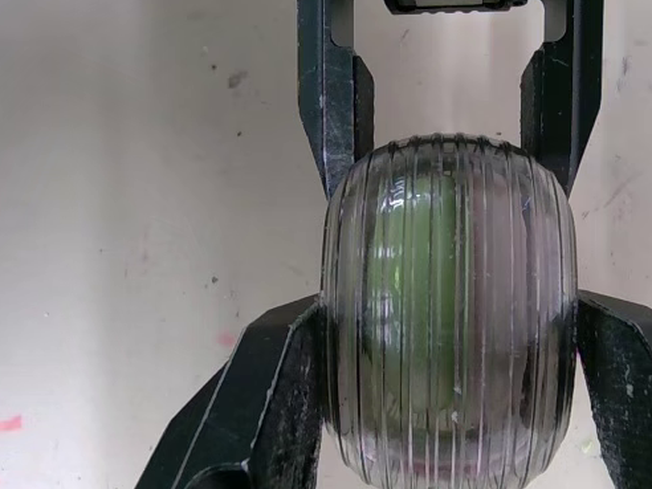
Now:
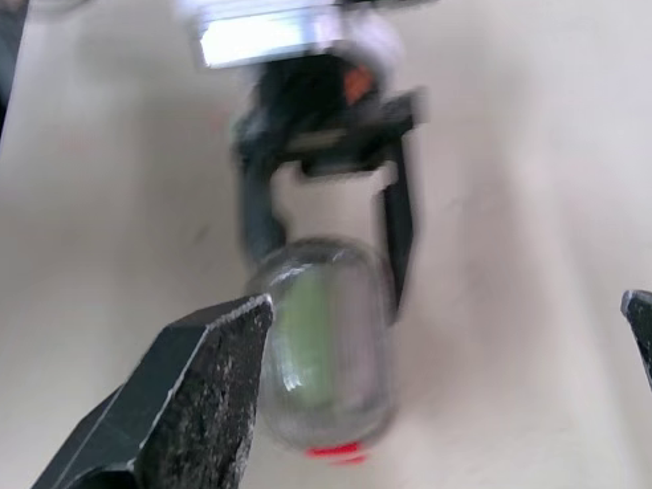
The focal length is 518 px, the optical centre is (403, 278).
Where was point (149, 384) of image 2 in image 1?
on the gripper
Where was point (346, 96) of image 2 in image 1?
out of view
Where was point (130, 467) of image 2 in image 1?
on the gripper
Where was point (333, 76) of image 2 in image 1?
out of view
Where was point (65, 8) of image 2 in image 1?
out of view
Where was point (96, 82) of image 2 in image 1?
out of view
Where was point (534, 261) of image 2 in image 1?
out of view
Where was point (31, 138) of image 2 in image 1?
out of view
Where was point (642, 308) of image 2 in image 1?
on the gripper
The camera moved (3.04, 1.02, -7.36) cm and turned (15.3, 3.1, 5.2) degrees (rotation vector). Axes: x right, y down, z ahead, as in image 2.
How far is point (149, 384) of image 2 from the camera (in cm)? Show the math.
In image 1: it moves with the camera, so can't triangulate
Depth by eye ~ 6.4 cm
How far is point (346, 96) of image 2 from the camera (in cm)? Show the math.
In image 1: out of view, so can't triangulate
Depth by eye ~ 19.0 cm
